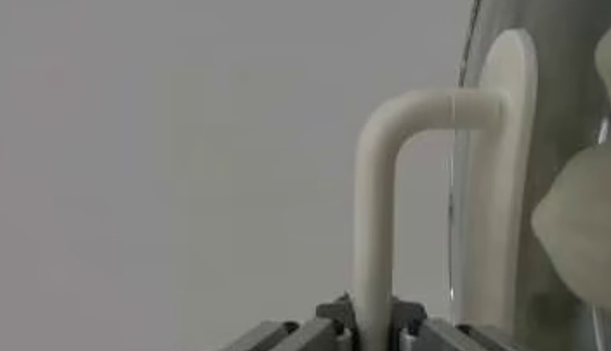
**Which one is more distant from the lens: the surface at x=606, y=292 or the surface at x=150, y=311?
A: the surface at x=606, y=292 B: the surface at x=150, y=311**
B

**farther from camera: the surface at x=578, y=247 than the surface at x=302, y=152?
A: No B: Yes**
A

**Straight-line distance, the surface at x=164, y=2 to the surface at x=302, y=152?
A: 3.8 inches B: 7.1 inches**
B

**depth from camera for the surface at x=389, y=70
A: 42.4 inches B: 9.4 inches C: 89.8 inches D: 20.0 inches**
D

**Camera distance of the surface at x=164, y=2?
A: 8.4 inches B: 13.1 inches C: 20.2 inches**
C

